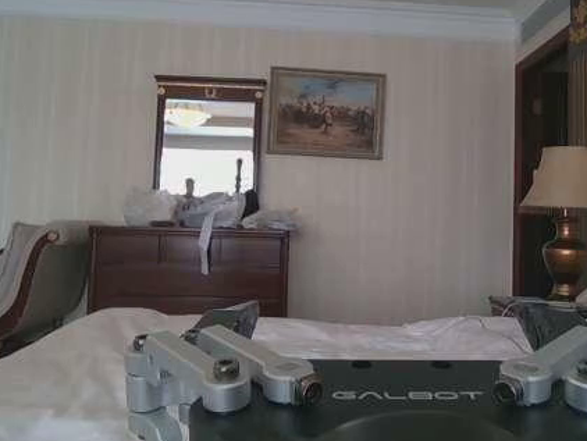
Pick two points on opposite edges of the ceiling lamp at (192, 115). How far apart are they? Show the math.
Real span ≈ 30.7 cm
Endpoints: (164, 115), (210, 115)
Span in pixels = 210 - 164 = 46 px
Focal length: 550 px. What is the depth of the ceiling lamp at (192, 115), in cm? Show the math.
Distance = focal length * real span / span in pixels = 550 * 30.7 / 46 = 367.1 cm
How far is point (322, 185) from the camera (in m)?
3.814
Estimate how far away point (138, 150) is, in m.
3.711
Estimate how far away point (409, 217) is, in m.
3.855
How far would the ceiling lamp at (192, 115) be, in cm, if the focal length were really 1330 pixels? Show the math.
Distance = focal length * real span / span in pixels = 1330 * 30.7 / 46 = 887.6 cm
